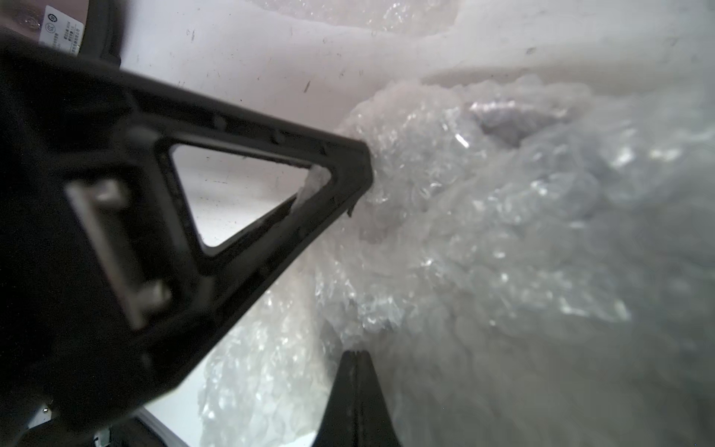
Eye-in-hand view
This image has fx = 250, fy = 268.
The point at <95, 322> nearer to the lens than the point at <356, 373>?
yes
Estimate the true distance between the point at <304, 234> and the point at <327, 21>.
0.167m
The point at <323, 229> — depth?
0.081m
